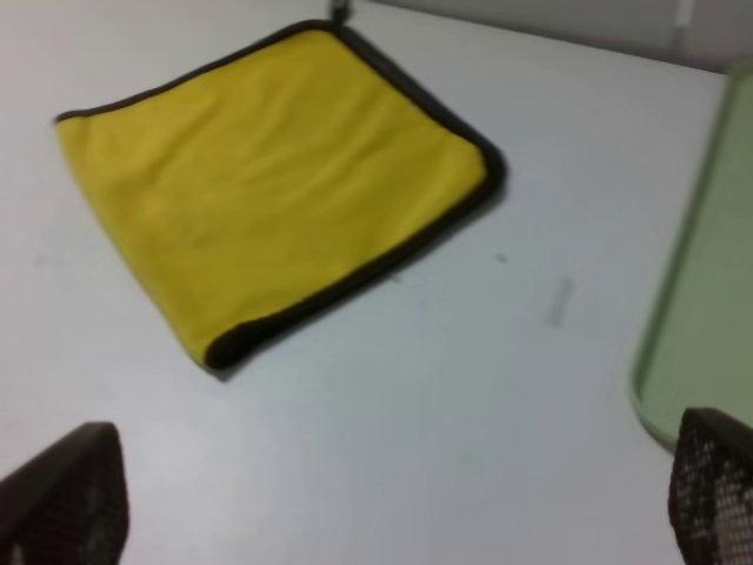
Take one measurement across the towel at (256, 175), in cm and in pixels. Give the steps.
Real size ≈ 25.5 cm
Edges: (121, 256), (414, 81)
Size in pixels = √((414 − 121)² + (256 − 81)²) = 341 px
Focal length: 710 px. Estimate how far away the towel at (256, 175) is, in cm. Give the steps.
Distance from the camera = focal length × real size / size in pixels = 710 × 25.5 / 341 = 53.1 cm
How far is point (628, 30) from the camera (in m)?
0.554
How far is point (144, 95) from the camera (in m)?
0.583
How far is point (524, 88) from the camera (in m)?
0.555
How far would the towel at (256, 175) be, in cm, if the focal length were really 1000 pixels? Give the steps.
Distance from the camera = focal length × real size / size in pixels = 1000 × 25.5 / 341 = 74.8 cm
